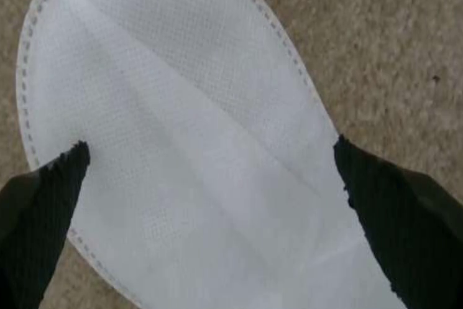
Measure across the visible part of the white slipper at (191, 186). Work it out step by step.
Actual size ≈ 12.2 cm
Edges: (76, 246), (328, 117)
Size in pixels = √((328 - 76)² + (246 - 117)²) = 283 px
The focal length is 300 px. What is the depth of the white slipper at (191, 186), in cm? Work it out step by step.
Distance from the camera = focal length × actual size / size in pixels = 300 × 12.2 / 283 = 12.9 cm
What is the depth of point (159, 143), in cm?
13.0
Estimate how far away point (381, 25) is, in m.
0.137
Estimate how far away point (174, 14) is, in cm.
12.3
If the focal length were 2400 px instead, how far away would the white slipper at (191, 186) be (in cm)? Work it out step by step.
Distance from the camera = focal length × actual size / size in pixels = 2400 × 12.2 / 283 = 103.5 cm
